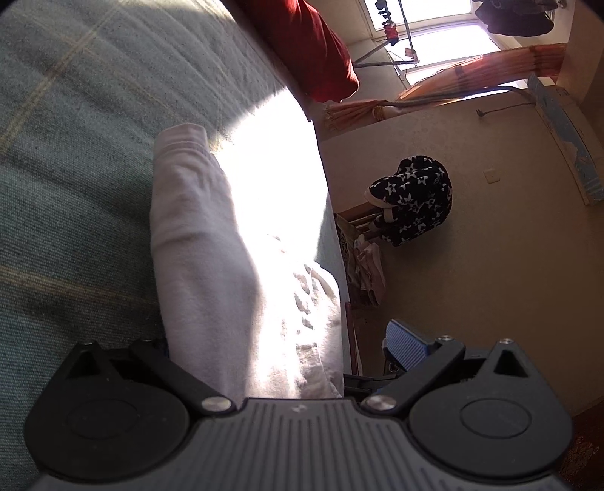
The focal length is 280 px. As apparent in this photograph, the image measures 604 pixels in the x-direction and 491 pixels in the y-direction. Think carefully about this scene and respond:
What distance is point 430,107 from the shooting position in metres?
1.53

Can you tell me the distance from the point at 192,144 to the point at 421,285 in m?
1.40

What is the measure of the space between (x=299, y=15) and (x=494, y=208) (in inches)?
52.65

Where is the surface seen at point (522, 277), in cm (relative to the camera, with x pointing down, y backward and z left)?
(11.2, -110.9, -115.3)

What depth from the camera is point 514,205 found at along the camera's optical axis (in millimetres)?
1195

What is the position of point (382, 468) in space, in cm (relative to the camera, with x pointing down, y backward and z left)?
(3.9, -3.9, -1.5)

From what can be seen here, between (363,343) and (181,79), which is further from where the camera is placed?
(363,343)

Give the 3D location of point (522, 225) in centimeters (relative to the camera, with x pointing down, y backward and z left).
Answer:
(-16.6, -115.7, -120.6)

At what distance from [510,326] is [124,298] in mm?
1539

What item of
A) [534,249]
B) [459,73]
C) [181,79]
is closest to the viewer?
[181,79]

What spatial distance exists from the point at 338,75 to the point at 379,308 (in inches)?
43.82

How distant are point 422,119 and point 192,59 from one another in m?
1.73

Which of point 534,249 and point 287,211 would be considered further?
point 534,249

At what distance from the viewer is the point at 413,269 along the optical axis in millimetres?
1371

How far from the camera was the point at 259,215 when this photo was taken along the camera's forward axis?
28.2 centimetres

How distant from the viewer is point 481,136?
4.390ft

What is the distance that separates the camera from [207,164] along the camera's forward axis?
0.14 meters

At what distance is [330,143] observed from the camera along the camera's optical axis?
177.1 cm

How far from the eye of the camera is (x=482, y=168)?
1.31 meters

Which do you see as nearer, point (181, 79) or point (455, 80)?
point (181, 79)

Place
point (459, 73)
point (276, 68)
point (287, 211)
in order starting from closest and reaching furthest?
point (287, 211), point (276, 68), point (459, 73)

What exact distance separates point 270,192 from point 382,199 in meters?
0.88

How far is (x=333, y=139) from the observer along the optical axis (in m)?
1.77
